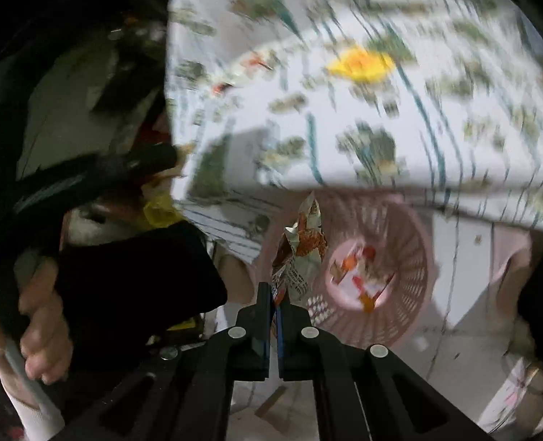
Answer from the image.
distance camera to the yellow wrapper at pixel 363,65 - 6.7 inches.
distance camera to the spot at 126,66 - 15.4 inches.
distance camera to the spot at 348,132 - 6.5 inches.
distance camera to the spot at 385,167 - 5.7 inches.
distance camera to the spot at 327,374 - 2.2 inches.
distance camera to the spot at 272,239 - 12.8 inches.
